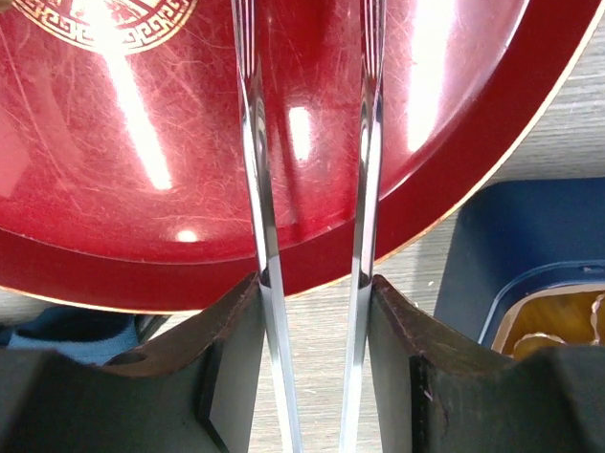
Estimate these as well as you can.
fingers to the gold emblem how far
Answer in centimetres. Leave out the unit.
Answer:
10.5
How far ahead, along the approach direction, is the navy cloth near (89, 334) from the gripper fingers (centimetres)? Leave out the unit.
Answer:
2.0
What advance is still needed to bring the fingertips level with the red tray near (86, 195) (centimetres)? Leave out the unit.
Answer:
4.8
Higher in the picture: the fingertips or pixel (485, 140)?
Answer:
pixel (485, 140)
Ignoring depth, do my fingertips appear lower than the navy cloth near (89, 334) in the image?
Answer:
no
